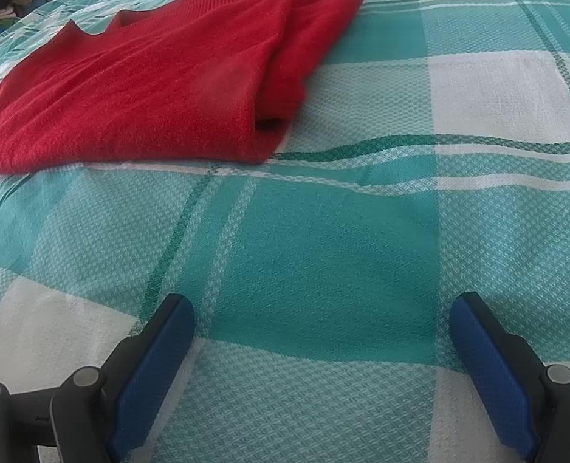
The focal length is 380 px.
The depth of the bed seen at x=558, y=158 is 123 millimeters.
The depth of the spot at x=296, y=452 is 87 millimeters.
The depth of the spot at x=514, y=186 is 123 millimeters.
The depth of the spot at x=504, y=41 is 178 millimeters.
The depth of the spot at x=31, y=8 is 1600 millimeters.
